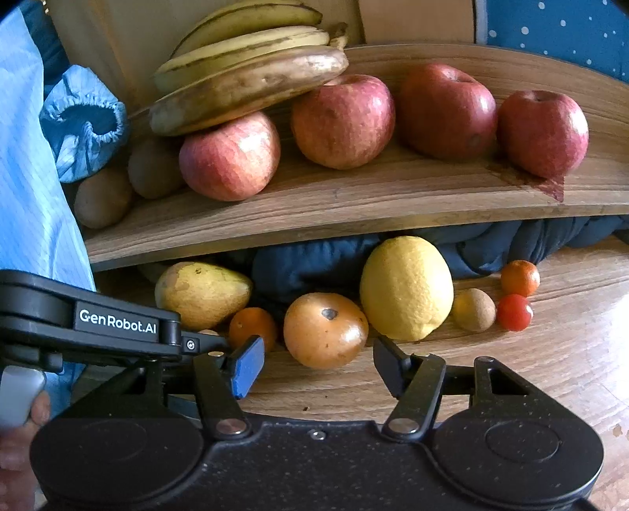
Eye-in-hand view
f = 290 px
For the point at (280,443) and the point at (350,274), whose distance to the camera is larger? The point at (350,274).
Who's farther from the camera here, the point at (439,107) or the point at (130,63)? The point at (130,63).
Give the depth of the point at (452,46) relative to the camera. ~6.2 in.
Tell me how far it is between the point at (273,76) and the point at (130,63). ~7.0 in.
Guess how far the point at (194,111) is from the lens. ~5.2 in.
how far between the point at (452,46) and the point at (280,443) ~10.1 in.
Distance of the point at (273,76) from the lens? ~4.9 in.
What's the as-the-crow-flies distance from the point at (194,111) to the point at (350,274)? ~5.3 in.
